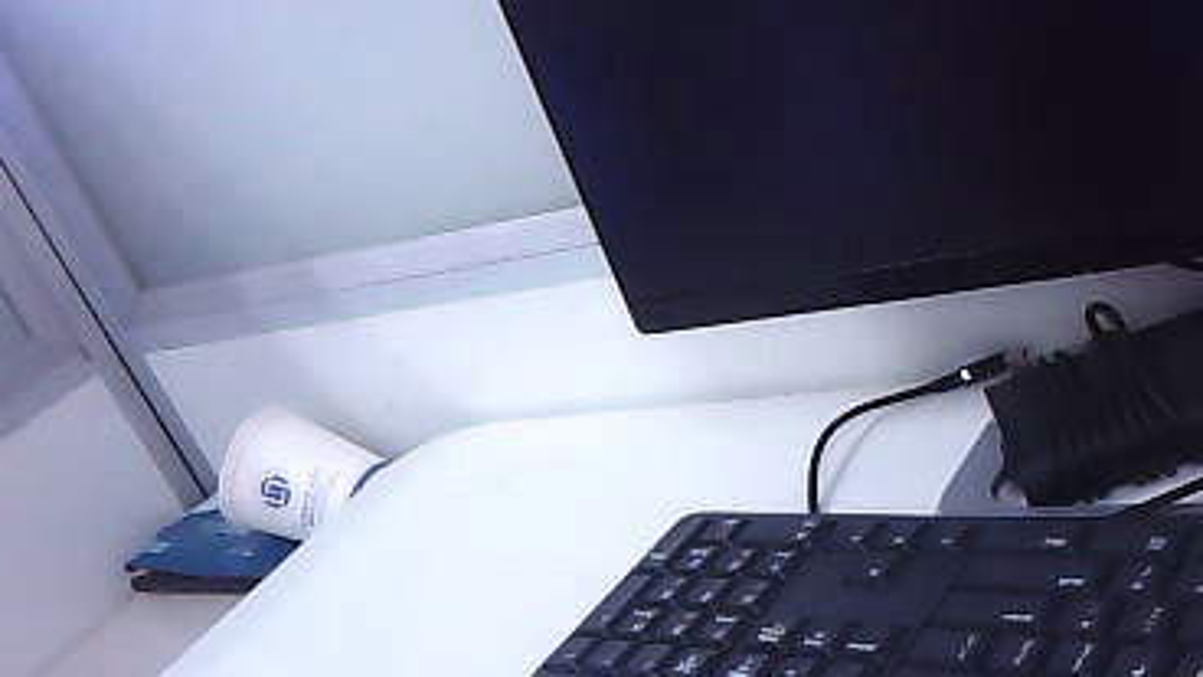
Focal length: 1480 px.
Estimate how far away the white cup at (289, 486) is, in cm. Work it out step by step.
Actual size ≈ 6.6 cm
Opposite edges: (268, 532), (318, 426)
Size in pixels = √((318 − 268)² + (532 − 426)²) = 117 px
Depth = focal length × actual size ÷ size in pixels = 1480 × 6.6 ÷ 117 = 83.5 cm
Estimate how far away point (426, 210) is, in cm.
77.9
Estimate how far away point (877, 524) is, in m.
0.542
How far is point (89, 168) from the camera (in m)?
0.870
